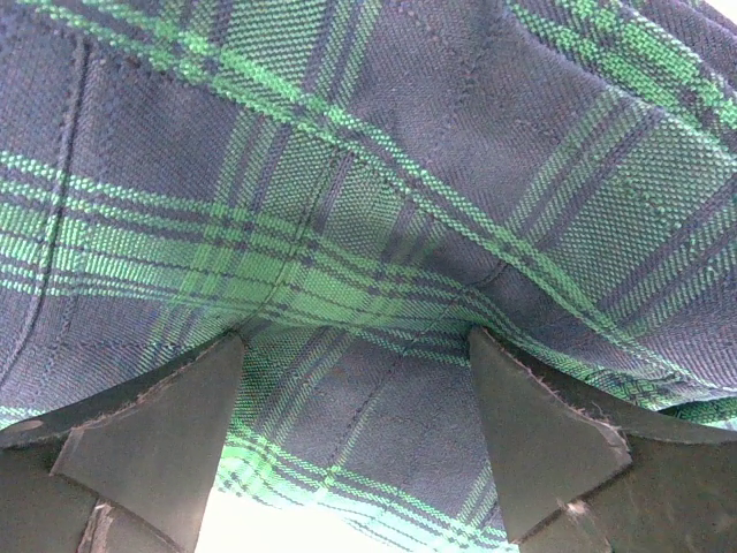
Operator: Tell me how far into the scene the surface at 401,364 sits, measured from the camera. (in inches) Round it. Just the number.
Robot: 5
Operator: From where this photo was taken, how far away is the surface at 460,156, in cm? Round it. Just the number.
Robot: 10
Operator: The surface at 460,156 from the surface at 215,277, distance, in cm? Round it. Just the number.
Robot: 7
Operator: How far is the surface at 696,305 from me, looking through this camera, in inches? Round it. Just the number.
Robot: 4
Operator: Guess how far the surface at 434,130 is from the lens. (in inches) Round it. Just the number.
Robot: 4
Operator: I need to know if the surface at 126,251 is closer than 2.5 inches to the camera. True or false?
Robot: false
